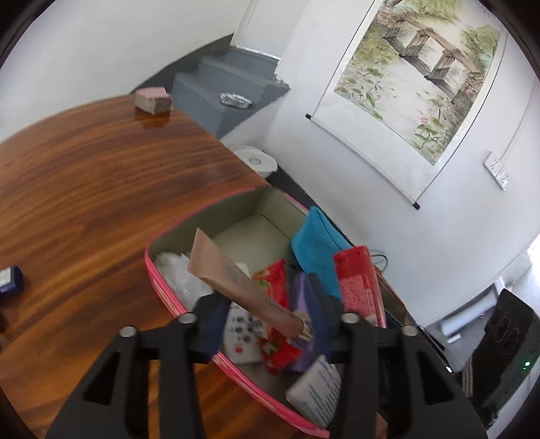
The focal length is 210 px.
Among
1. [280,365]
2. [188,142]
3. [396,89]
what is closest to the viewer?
[280,365]

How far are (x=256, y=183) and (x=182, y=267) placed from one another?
23.2cm

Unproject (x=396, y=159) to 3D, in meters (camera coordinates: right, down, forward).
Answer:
(0.644, -0.324, 0.846)

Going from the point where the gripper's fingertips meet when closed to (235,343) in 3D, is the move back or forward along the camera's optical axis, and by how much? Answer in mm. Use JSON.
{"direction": "forward", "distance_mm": 28}

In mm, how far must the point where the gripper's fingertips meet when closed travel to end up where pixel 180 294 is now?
63

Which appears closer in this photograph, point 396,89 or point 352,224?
point 396,89

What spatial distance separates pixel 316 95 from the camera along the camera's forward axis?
1030mm

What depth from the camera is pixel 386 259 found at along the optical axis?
1054 millimetres

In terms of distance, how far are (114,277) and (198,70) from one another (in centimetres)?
195.0

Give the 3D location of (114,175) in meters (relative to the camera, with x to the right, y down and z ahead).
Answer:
(-0.233, -0.076, 0.248)

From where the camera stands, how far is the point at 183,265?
0.491 feet

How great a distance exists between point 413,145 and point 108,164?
3.671ft

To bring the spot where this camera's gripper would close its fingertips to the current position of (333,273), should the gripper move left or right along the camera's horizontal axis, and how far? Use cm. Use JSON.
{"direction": "right", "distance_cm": 6.3}

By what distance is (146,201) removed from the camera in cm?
24.5

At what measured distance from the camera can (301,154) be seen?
1.26 metres

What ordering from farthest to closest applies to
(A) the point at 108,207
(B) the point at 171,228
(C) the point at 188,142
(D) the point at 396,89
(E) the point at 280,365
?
(D) the point at 396,89 → (C) the point at 188,142 → (A) the point at 108,207 → (B) the point at 171,228 → (E) the point at 280,365

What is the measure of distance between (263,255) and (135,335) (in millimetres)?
202

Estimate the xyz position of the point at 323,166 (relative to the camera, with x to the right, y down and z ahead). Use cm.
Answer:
(34.0, -35.0, 118.1)

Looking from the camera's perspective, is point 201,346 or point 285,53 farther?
point 285,53

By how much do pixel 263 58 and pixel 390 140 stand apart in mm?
1158

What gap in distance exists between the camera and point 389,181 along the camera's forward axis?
915 millimetres

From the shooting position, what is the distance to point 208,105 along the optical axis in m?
1.13

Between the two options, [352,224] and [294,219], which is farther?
[352,224]

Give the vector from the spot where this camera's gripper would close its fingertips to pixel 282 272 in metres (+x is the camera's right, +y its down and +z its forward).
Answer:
(0.017, 0.013, 0.077)

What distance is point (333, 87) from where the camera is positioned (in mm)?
932

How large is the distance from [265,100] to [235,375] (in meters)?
1.36

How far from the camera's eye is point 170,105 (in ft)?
1.41
